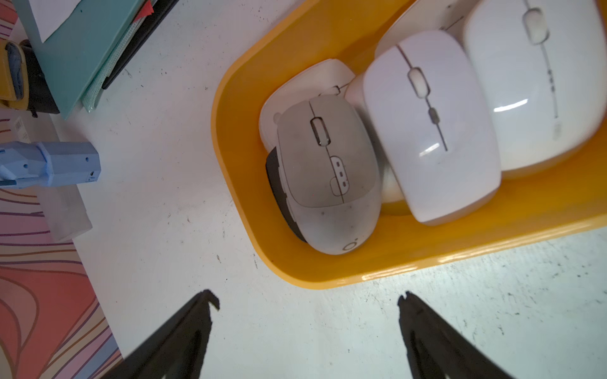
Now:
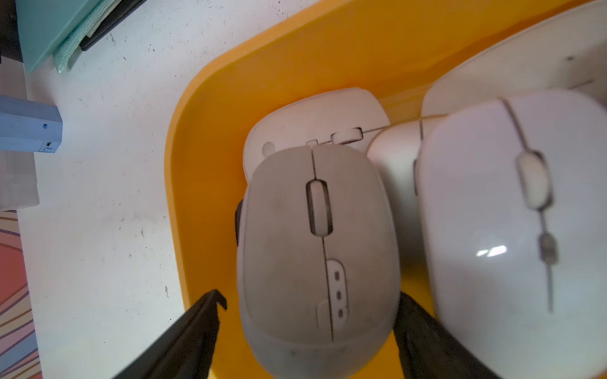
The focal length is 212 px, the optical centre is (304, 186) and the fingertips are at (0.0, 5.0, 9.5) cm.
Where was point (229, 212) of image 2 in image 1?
[260, 169]
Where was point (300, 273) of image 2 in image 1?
[317, 169]
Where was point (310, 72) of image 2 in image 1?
[296, 56]
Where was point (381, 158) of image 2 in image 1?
[353, 99]
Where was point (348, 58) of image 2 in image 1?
[319, 40]
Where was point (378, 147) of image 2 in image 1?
[350, 93]
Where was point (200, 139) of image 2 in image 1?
[231, 121]
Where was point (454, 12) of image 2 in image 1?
out of view
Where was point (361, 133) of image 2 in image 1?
[338, 89]
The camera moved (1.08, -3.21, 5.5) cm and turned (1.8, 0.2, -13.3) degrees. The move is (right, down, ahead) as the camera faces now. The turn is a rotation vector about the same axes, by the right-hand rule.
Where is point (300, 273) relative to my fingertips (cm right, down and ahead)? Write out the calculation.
Same point in image 1: (317, 169)
Lens distortion: small
Corrected for the turn = (317, 169) rotated by (-1.8, -0.2, 13.3) degrees = (319, 179)
Parallax in y = 179 - 273 = -94 px
Pixels from centre = 179 - 186 = -7 px
Depth = (focal length * move down - pixels from centre * move ahead) / parallax = (212 * (-3.21) - (-7) * 5.5) / (-94) = (-680.52 - (-38.5)) / (-94) = -642.02 / (-94) = 6.8 cm
Right of the camera ≈ -0.1 cm
Down from the camera ≈ 2.6 cm
Offset = (right, down, depth) - fingertips = (-0.1, 2.6, 6.8) - (0.0, 5.0, 9.5) = (-0.1, -2.4, -2.7) cm
Between the fingers? no
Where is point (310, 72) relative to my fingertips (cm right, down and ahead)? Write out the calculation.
Same point in image 1: (296, 56)
Lens distortion: small, but non-square pixels can throw off triangulation
Depth ≈ 10.2 cm
Right of the camera ≈ 0.3 cm
Down from the camera ≈ -5.1 cm
Offset = (right, down, depth) - fingertips = (0.3, -5.1, 10.2) - (0.0, 5.0, 9.5) = (0.3, -10.1, 0.7) cm
Between the fingers? no
